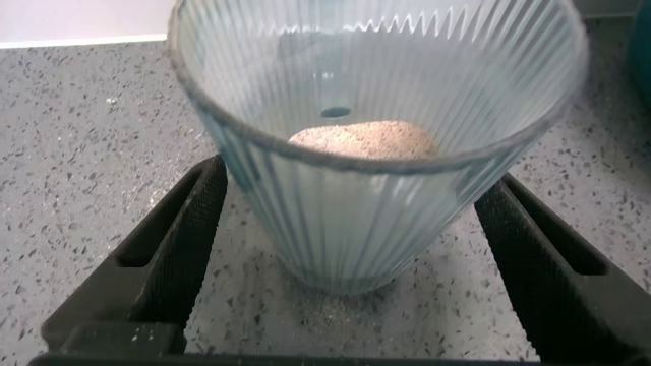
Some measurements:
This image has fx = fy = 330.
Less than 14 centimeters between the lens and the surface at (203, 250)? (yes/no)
Yes
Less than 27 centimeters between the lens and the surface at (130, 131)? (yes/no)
Yes
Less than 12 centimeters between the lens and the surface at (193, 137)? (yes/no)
No
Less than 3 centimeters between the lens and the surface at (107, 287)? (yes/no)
No
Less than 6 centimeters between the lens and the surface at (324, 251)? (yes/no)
No
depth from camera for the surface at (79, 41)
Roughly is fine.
Around 0.24 meters.
